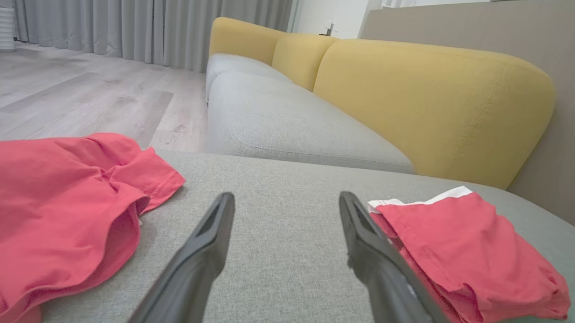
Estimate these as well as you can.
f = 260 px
The straight-line distance between the yellow backrest seen at (x=425, y=100) and the garment seen at (x=469, y=250) is 714 mm.
The straight-line distance between the surface at (x=90, y=173) and the surface at (x=251, y=314) is 197 mm.
The straight-line distance between the surface at (x=333, y=266) and the surface at (x=511, y=264) is 156 mm.
The straight-line distance between the surface at (x=191, y=17) and the surface at (x=71, y=299) is 3696 mm.
Relative to the camera, the yellow backrest seen at (x=425, y=100) is deeper than the garment seen at (x=469, y=250) by 603 mm.
From where the picture was taken, the surface at (x=511, y=264) is about 219 mm away.
Of the surface at (x=251, y=314) and the surface at (x=90, y=173), nearest the camera position is the surface at (x=251, y=314).
